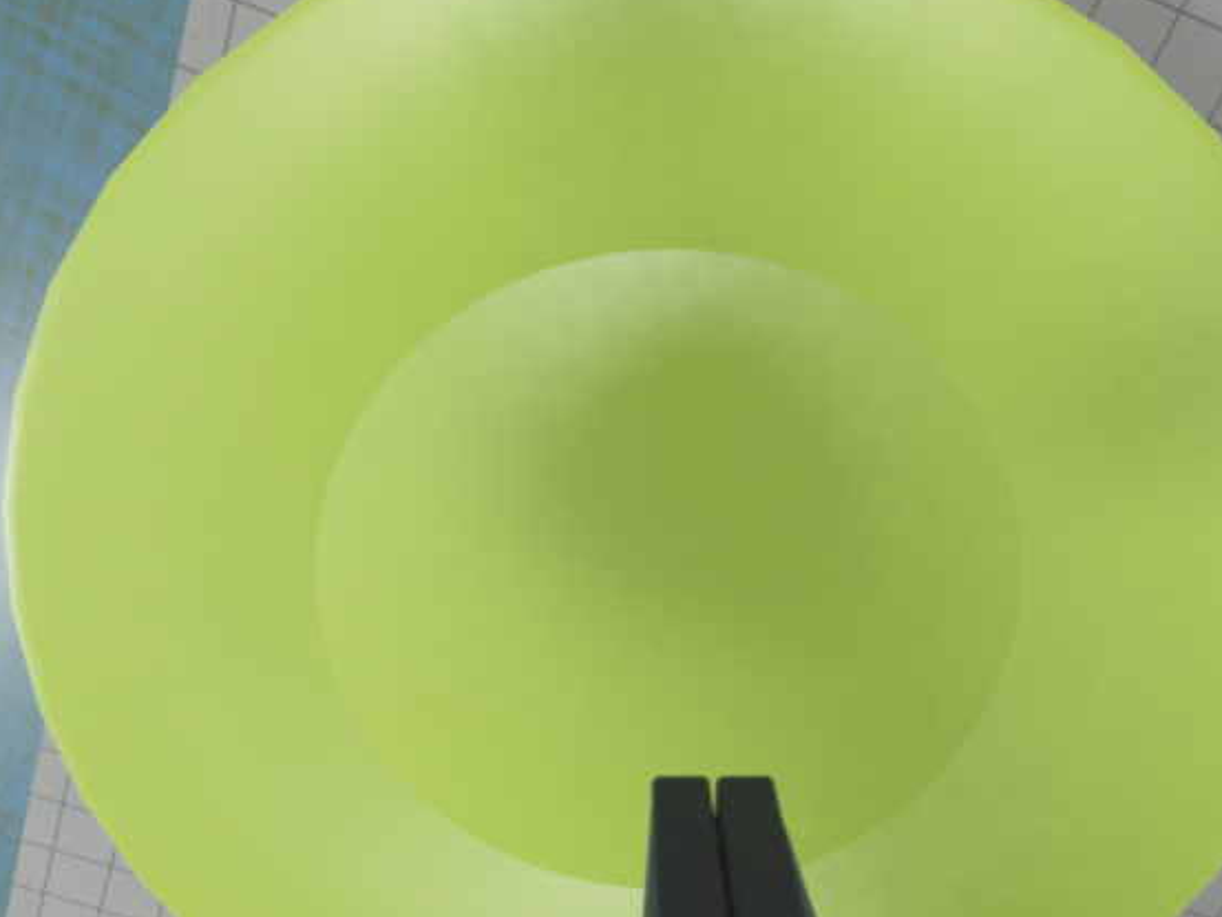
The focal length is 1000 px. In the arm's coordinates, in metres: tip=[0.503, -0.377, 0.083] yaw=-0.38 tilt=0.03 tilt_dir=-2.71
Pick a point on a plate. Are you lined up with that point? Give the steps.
Plate: at (675, 485)
Where the gripper would land: (686, 556)
Offset right in the image ≈ -0.003 m
Offset up in the image ≈ 0.016 m
Image right, in the arm's axes = (cos(yaw), sin(yaw)) = (cos(-0.38), sin(-0.38)) = (0.929, -0.371)
Image up, in the arm's axes = (-sin(yaw), cos(yaw)) = (0.371, 0.929)
Move = offset right × image right + offset up × image up = -0.003 × (0.929, -0.371) + 0.016 × (0.371, 0.929) = (0.003, 0.016) m
New position = tip + move = (0.503, -0.377) + (0.003, 0.016) = (0.506, -0.361) m
Distance to move = √(0.003² + 0.016²) = 0.016 m
Lined up (within 0.02 m)? 0.016 < 0.02, so yes
